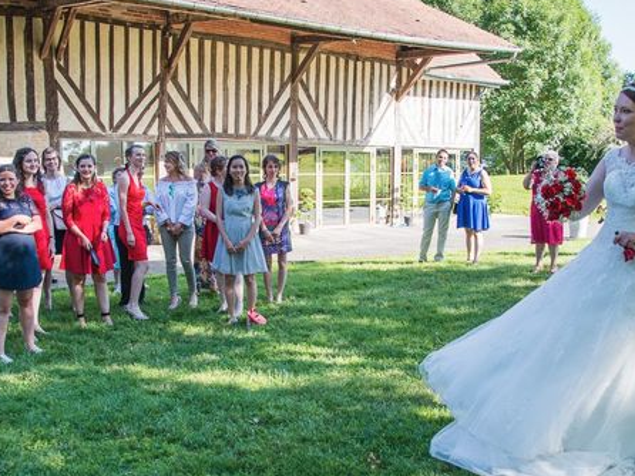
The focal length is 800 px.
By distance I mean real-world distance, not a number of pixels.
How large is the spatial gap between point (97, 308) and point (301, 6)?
9.41 m

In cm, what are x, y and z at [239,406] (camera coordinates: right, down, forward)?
(-55, 119, 563)

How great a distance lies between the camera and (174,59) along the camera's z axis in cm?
1636

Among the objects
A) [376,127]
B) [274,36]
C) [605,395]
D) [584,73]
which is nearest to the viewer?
[605,395]

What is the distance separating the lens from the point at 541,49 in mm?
42645

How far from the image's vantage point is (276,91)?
19.1m

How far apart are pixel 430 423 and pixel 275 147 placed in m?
15.0

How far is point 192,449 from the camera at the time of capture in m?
4.86

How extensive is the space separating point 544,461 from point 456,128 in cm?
2202

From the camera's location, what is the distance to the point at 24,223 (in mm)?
7053

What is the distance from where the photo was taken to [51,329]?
8342mm

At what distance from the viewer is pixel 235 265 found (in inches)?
327

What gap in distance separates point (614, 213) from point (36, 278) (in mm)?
4863

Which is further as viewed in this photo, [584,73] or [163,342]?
[584,73]

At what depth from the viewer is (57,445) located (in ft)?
16.1

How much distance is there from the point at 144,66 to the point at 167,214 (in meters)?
7.72

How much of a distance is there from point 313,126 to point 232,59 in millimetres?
3189

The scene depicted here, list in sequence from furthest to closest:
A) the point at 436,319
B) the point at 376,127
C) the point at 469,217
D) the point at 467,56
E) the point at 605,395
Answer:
the point at 467,56 > the point at 376,127 > the point at 469,217 > the point at 436,319 > the point at 605,395

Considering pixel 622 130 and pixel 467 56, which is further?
pixel 467 56

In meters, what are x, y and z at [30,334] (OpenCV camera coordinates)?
(-2.60, 0.87, 7.34)

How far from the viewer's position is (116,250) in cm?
958

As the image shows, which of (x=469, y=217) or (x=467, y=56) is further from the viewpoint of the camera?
(x=467, y=56)

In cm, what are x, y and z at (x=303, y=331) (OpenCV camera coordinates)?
(-14, 94, 809)
